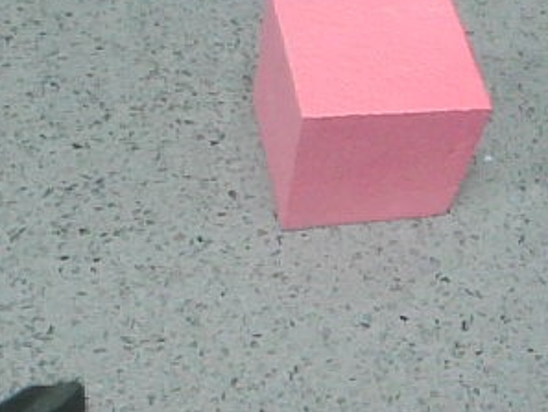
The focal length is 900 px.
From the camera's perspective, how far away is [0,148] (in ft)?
1.02

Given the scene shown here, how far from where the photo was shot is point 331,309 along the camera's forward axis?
0.29 metres

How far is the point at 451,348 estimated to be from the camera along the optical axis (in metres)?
0.28

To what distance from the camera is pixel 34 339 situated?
27.5 cm

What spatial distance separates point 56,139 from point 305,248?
0.09 m

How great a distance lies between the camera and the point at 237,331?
11.05 inches

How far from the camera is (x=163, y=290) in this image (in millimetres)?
287

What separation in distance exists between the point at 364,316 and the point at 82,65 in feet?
0.45

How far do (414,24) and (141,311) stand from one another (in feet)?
0.40

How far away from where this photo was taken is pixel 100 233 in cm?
29.7

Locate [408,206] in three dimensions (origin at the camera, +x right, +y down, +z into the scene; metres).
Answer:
(0.046, 0.000, 0.305)

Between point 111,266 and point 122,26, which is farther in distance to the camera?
point 122,26

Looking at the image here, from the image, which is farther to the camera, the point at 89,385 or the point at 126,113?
the point at 126,113

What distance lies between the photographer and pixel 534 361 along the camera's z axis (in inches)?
11.12

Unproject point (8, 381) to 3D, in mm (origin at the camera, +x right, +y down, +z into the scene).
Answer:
(-73, 49, 267)

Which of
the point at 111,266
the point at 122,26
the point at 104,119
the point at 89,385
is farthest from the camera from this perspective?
the point at 122,26

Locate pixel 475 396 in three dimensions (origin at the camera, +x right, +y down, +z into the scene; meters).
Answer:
(0.062, 0.059, 0.274)

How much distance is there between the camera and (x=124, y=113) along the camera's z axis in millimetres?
325

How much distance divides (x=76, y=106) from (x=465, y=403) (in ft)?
0.55

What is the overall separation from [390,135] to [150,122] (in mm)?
94

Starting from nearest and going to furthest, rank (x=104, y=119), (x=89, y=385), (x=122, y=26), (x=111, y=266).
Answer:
(x=89, y=385) < (x=111, y=266) < (x=104, y=119) < (x=122, y=26)

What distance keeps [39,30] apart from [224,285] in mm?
123

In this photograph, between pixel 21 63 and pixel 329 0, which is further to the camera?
pixel 21 63
